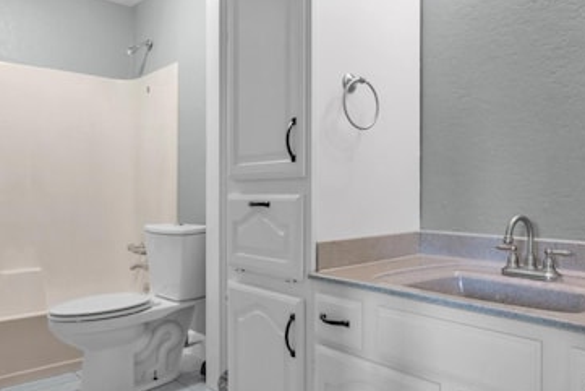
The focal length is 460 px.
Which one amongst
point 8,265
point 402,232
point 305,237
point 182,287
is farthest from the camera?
point 8,265

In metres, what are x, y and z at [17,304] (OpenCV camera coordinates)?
(-1.83, 0.73, 3.27)

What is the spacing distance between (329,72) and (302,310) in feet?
2.52

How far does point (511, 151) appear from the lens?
1.53m

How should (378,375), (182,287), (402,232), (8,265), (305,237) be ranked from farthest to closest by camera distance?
(8,265)
(182,287)
(402,232)
(305,237)
(378,375)

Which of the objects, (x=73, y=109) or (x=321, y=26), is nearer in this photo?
(x=321, y=26)

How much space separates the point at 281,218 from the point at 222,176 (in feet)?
3.40

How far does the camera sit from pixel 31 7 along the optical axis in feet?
11.2

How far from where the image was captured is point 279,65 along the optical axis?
5.09 ft

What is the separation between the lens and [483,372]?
993 millimetres

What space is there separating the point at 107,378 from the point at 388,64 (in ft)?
6.84

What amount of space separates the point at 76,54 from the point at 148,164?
96 cm

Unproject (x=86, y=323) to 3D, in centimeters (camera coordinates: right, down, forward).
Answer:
(-99, 63, 234)

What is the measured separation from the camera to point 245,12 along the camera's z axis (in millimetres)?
1712

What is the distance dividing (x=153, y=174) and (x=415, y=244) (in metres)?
2.40

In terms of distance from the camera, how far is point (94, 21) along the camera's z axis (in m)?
3.70

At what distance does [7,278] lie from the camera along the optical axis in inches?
129

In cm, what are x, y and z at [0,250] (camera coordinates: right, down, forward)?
(-195, 37, 330)

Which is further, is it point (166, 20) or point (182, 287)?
point (166, 20)

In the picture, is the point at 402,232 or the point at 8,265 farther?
the point at 8,265

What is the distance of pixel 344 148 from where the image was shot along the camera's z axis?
152cm

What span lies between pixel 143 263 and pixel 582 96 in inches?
123

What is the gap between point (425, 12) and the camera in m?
1.78
